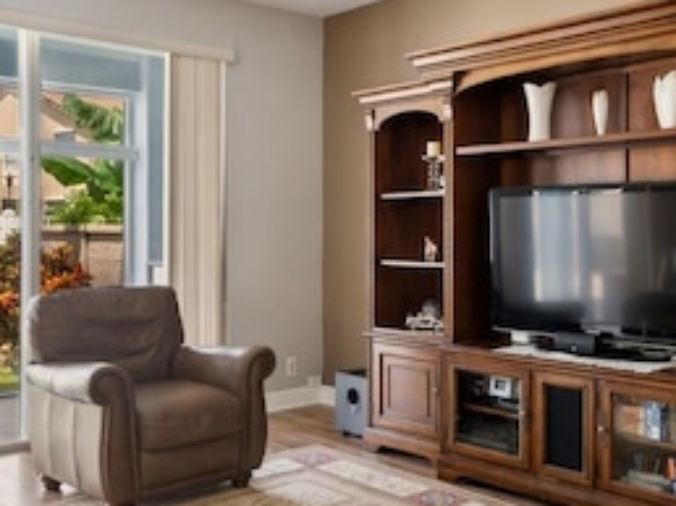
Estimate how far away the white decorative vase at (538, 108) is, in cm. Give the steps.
Opposite edges: (540, 83), (541, 142)
Physical size: about 29.4 cm
Size in the image = sqrt((541 - 540)^2 + (142 - 83)^2) = 59 px
Focal length: about 850 px
Distance from the camera = focal length * physical size / size in the image = 850 * 29.4 / 59 = 423.6 cm
